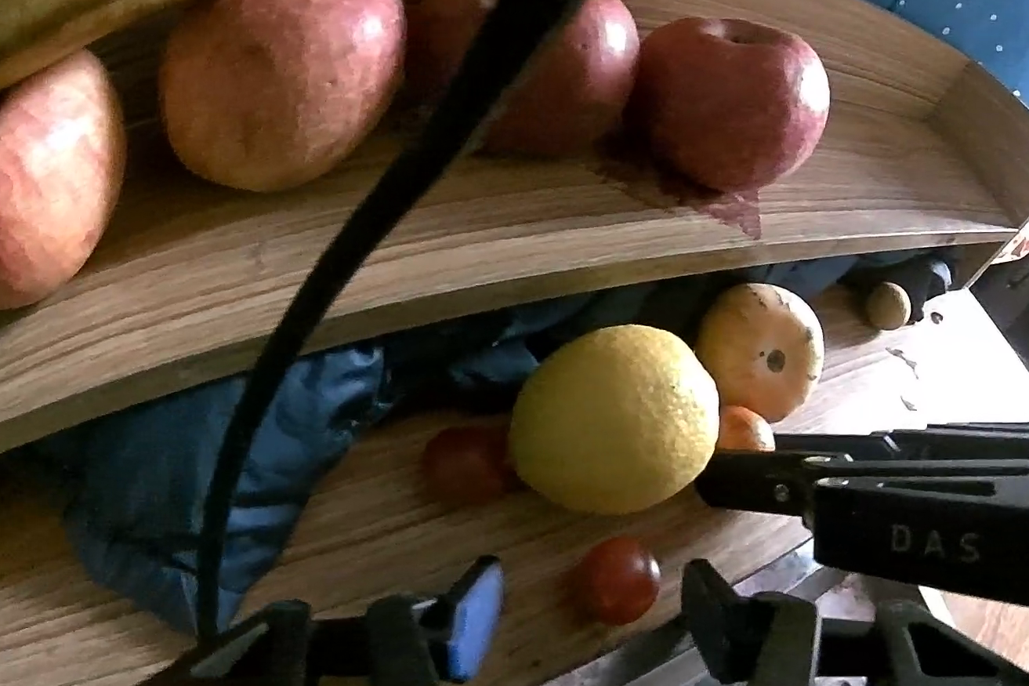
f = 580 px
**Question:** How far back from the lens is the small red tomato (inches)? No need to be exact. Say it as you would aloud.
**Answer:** Six inches

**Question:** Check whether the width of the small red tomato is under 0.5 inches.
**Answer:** No

